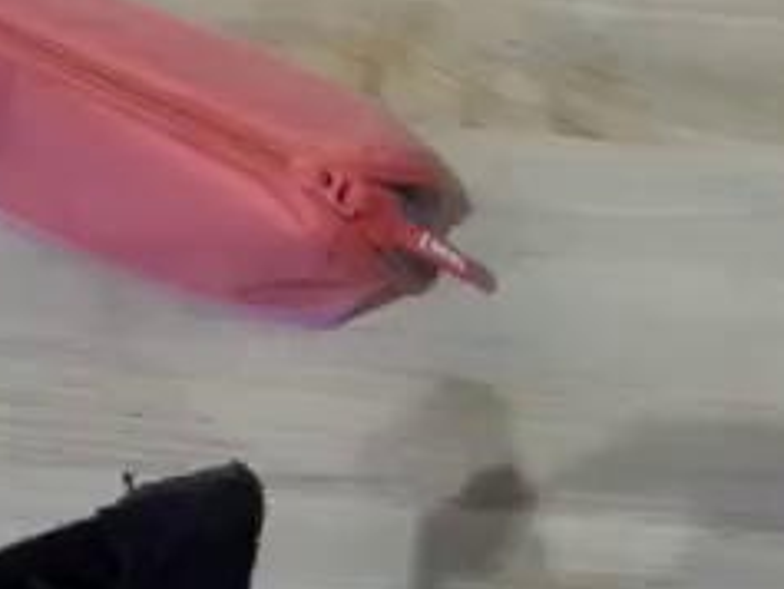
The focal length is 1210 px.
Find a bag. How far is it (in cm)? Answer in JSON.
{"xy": [67, 124], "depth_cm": 35.6}
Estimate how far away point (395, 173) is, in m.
0.368
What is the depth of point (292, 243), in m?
0.360
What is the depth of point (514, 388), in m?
0.433
